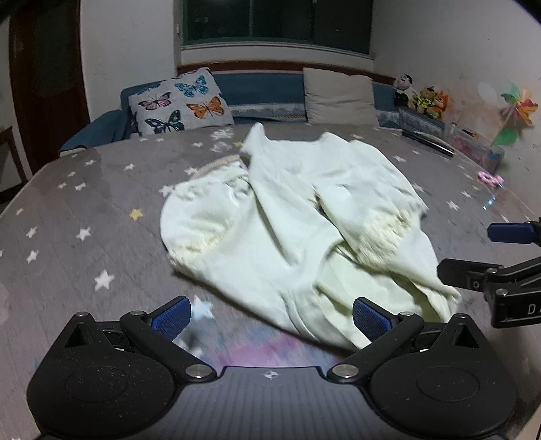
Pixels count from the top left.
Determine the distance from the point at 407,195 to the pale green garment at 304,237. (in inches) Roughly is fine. Looks like 6 in.
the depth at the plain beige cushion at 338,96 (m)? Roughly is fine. Looks like 1.63 m.
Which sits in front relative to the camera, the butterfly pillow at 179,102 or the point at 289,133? Looks like the point at 289,133.
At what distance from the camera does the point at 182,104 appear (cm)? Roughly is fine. I'd estimate 133 cm.
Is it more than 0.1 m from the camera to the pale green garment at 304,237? Yes.
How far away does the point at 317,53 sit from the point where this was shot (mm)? The point at 317,53 sits about 2050 mm away.
